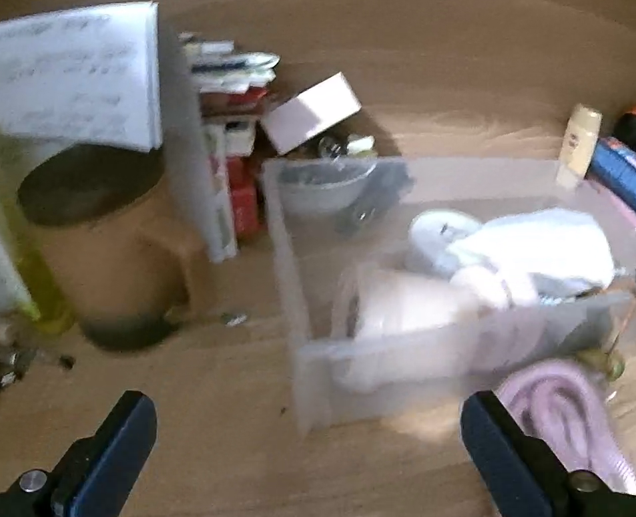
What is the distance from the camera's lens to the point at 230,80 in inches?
9.12

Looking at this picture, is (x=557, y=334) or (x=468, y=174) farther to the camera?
(x=468, y=174)

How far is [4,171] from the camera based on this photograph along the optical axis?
0.186 metres

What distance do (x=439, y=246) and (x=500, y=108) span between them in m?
0.227

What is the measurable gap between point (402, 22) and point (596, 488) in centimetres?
37.2

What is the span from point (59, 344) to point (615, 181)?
54.3 cm

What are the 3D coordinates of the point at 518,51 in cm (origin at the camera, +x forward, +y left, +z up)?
(35.5, -20.9, 21.9)

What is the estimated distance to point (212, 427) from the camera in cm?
20.3

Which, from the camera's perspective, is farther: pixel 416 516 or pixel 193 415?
pixel 193 415

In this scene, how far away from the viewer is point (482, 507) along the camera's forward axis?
166 mm

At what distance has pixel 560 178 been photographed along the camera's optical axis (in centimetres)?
30.8

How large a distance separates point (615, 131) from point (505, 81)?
18.3 cm

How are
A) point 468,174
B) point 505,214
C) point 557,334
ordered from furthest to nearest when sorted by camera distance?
point 505,214 → point 468,174 → point 557,334

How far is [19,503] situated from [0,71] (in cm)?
19.7

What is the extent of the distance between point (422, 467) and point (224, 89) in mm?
236

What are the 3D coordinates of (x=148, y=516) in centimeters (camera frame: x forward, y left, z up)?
(16.0, 8.3, -12.6)

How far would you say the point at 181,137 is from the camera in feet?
0.779

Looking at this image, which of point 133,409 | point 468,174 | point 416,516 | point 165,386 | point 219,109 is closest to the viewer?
point 133,409

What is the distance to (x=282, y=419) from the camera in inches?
8.20

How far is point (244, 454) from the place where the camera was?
7.55 inches

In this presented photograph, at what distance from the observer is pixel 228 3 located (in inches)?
11.30

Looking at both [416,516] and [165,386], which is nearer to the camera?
[416,516]

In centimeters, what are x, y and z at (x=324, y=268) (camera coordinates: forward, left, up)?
(30.1, -0.5, -0.7)
